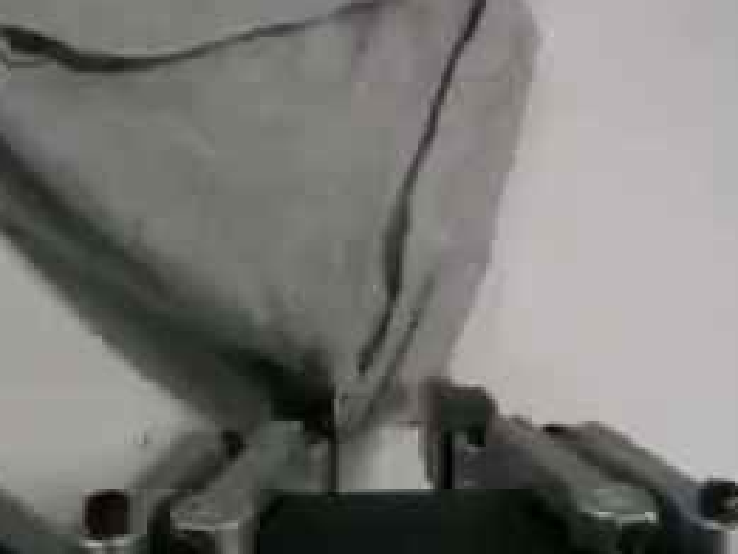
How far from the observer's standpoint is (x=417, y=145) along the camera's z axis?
31.0cm

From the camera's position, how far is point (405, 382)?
10.30 inches

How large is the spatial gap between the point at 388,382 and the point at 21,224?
10.4 cm

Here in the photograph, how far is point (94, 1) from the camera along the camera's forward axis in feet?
0.867

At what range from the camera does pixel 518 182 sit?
33.7 cm

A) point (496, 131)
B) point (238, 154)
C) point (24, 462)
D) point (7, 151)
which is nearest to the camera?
point (24, 462)

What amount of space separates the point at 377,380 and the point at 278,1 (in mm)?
132

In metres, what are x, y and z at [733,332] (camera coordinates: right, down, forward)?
(0.139, 0.021, 0.359)

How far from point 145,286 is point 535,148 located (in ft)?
0.574

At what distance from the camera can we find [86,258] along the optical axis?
0.233 meters

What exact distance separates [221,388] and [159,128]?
7.5cm

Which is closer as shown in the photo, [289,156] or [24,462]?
[24,462]

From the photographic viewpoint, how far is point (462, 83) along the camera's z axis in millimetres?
336

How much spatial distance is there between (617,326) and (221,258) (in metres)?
0.150

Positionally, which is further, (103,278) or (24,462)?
(103,278)

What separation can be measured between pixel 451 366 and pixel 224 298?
0.075 m

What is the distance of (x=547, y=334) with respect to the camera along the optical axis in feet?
1.001

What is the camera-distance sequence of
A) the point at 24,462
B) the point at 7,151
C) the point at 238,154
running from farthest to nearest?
1. the point at 238,154
2. the point at 7,151
3. the point at 24,462

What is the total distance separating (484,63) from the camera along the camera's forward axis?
13.73 inches

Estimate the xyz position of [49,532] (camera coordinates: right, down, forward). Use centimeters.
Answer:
(-6.8, 5.4, 20.2)

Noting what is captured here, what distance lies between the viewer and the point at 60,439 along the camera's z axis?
0.209 meters

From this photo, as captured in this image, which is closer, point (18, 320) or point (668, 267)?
point (18, 320)

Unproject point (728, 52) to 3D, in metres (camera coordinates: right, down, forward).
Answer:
(0.189, -0.118, 0.485)
